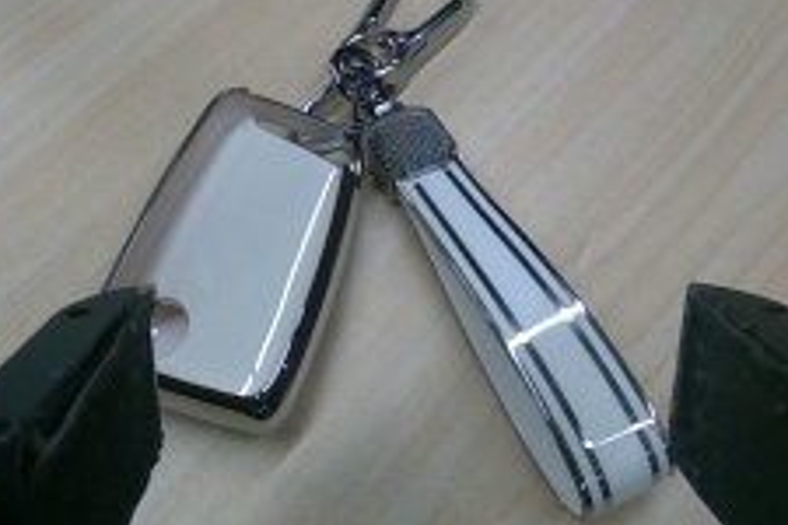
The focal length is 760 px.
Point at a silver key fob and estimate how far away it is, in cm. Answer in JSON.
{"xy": [236, 246], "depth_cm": 15.0}
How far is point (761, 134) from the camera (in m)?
0.17
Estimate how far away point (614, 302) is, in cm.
15.3
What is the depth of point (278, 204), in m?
0.15
